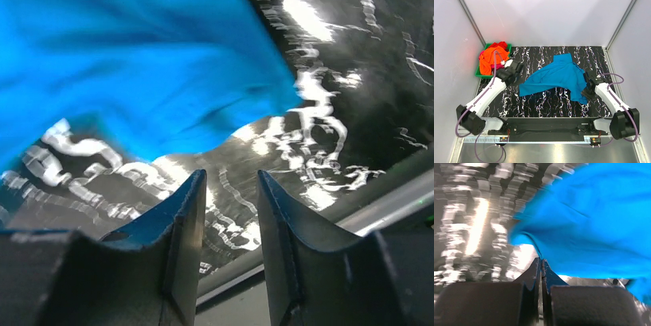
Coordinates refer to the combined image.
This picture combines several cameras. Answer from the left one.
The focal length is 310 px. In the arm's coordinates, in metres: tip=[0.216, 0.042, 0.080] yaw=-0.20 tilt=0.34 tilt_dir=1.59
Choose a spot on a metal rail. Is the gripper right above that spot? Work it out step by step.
Metal rail: pixel (422, 182)
Where the gripper would land: (239, 111)
Gap right in the picture ≈ 0.145 m
Gap up in the picture ≈ -0.065 m
Picture right, in the arm's axes = (cos(yaw), sin(yaw)) = (cos(-0.20), sin(-0.20)) = (0.980, -0.199)
Picture up, in the arm's axes = (-sin(yaw), cos(yaw)) = (0.199, 0.980)
Move = gap right × picture right + gap up × picture up = 0.145 × (0.980, -0.199) + (-0.065) × (0.199, 0.980) = (0.129, -0.093) m
Goal = tip + move = (0.216, 0.042) + (0.129, -0.093) = (0.345, -0.051) m
Distance to move = √(0.129² + (-0.093)²) = 0.159 m
Lined up (within 0.02 m)? 0.159 ≥ 0.02, so no
